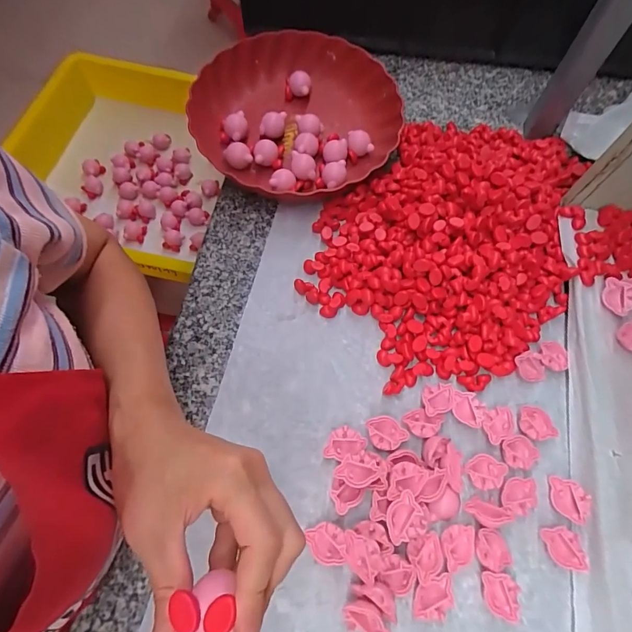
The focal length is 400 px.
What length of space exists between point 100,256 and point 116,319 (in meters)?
0.07

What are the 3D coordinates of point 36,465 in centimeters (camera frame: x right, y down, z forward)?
(-12.3, 6.6, 17.8)

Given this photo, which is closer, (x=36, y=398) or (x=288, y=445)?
(x=36, y=398)

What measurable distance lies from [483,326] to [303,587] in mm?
277

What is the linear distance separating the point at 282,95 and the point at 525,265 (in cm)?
37.1

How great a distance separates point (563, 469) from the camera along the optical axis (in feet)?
1.18

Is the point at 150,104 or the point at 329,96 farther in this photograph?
the point at 150,104

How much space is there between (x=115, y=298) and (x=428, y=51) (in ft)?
1.79

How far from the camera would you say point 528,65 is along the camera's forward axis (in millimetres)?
570

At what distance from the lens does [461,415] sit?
14.44 inches

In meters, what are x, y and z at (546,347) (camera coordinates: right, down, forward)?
(0.227, 0.031, 0.392)

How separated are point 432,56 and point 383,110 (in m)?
0.16

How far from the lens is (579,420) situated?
1.196ft

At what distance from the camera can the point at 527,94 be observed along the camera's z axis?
1.808ft

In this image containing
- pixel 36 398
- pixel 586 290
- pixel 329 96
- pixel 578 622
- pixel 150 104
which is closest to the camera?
pixel 36 398

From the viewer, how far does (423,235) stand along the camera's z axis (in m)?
0.42

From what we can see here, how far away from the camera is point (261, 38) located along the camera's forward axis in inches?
19.52

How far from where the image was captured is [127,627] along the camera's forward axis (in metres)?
0.30

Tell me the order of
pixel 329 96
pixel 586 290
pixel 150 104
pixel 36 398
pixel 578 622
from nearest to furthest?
pixel 36 398, pixel 578 622, pixel 586 290, pixel 329 96, pixel 150 104

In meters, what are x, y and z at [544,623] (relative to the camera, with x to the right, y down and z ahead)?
(0.179, 0.240, 0.313)

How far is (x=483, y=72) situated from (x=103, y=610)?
75.0cm

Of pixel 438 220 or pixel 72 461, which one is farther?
pixel 438 220

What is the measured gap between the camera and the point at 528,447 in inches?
13.99
